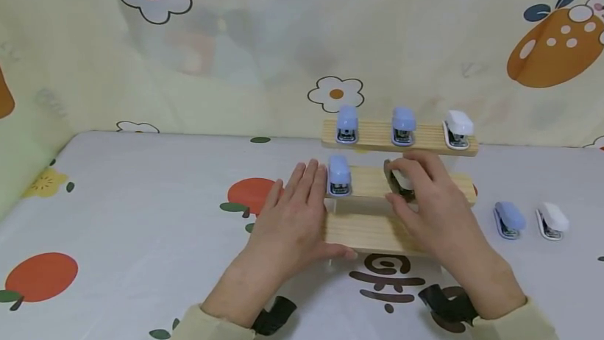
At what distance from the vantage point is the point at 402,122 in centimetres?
42.8

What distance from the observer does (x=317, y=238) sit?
40.3 cm

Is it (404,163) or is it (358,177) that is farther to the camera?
(358,177)

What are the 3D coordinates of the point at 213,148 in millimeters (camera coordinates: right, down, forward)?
(-159, -44, 668)

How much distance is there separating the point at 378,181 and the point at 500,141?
1.071 feet

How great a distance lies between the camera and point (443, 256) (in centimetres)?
34.3

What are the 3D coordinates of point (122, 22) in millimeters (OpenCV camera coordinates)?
(-232, -214, 487)

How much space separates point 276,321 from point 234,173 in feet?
0.994

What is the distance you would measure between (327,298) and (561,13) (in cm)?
51.9

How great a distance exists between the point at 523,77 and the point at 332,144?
34.0cm

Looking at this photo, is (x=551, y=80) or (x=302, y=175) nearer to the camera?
(x=302, y=175)

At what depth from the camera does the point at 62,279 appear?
491 millimetres

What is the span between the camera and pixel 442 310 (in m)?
0.380

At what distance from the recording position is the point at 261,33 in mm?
483

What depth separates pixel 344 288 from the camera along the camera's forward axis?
46.3 centimetres

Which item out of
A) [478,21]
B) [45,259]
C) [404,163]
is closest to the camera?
[404,163]

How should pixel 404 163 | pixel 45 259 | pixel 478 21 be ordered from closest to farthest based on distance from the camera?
pixel 404 163 → pixel 478 21 → pixel 45 259

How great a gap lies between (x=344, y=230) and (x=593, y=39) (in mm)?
456

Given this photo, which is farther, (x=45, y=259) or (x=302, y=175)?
(x=45, y=259)

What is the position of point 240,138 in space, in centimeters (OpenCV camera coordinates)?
(-11.3, -6.4, 68.5)

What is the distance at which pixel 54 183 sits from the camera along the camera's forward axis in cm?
60.7

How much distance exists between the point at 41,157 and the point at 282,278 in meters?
0.495

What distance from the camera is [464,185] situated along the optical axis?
431 millimetres
